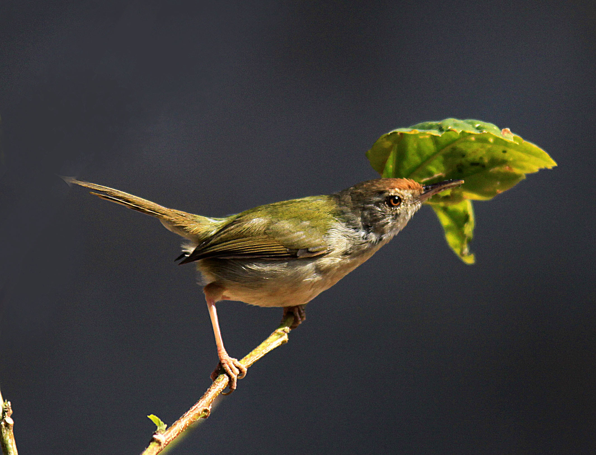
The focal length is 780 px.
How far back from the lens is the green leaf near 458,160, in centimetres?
20.3
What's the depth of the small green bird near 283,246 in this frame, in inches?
8.6
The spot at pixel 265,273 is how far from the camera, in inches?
8.5
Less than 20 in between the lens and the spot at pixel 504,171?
Yes
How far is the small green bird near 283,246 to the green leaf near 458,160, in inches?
2.1
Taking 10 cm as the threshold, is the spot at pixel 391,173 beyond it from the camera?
Yes
